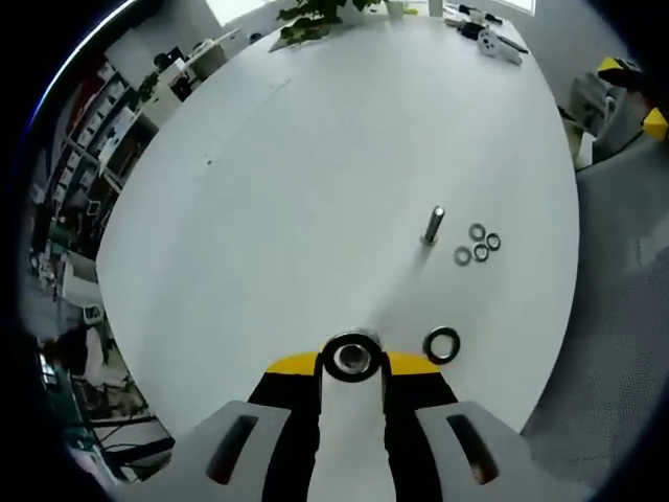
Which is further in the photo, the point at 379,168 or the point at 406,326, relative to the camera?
the point at 379,168

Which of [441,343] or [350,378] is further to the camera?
[441,343]

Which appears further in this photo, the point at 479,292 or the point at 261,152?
the point at 261,152

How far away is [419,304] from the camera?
0.197 m

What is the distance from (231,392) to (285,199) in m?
0.251

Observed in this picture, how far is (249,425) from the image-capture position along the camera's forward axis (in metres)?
0.048

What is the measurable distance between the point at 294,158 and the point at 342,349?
0.252 m

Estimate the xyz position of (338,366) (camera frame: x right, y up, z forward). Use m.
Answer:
(-0.006, -0.063, 0.114)

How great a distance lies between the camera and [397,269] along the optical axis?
0.209 metres

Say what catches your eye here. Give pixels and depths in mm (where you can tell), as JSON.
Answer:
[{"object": "dark metal ring washer", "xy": [352, 357]}, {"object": "plain white oval table", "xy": [314, 157], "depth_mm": 268}, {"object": "upright silver threaded stud", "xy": [433, 225], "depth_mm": 172}]

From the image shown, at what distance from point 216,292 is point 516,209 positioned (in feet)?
1.242

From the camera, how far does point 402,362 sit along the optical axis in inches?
3.43

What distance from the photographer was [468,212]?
0.210 meters

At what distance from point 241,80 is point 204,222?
487 mm

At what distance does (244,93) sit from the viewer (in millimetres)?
388

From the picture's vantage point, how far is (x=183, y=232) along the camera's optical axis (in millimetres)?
287

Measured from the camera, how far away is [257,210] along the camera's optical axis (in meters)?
0.262

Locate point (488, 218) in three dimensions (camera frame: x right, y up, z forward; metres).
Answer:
(0.151, 0.040, 0.204)
